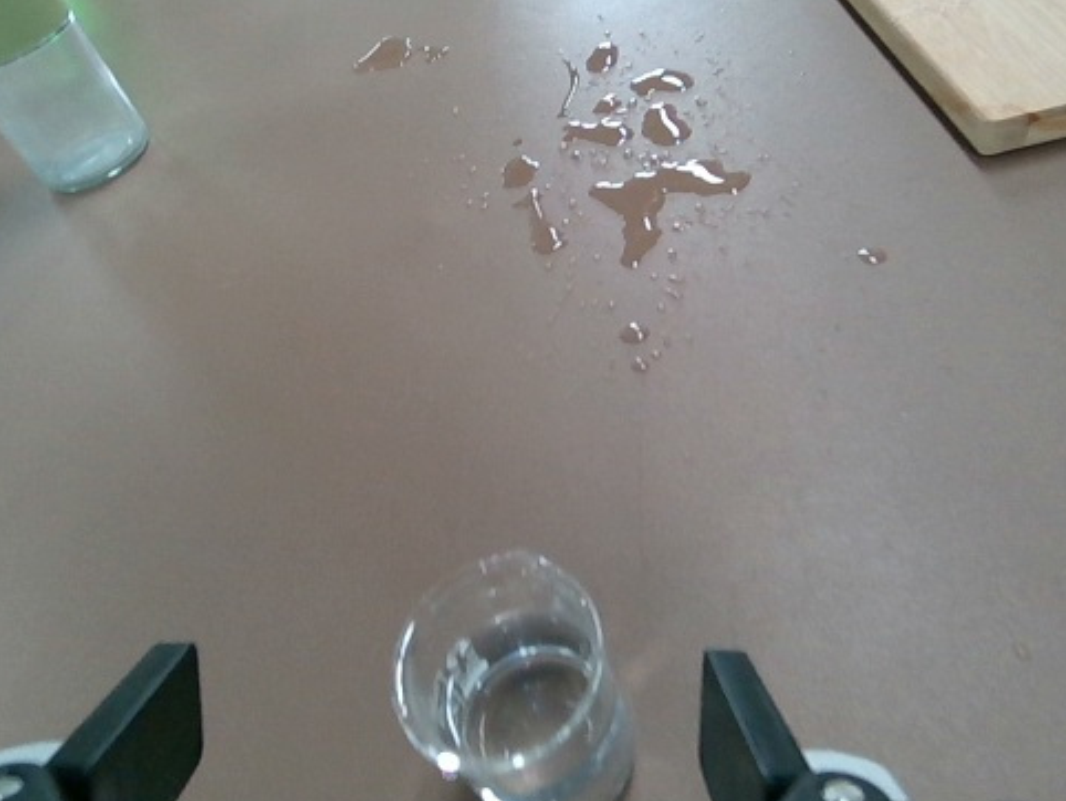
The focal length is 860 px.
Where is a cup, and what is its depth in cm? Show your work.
Pixel: (509, 695)
Edge pixels: (428, 595), (623, 797)
Apparent size = sqrt((623 - 428)^2 + (797 - 595)^2) = 281 px
Real size: about 8.1 cm
Distance = focal length * real size / apparent size = 860 * 8.1 / 281 = 24.8 cm
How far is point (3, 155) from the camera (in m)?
0.574
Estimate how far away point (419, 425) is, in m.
0.318
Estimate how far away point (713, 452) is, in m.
0.279
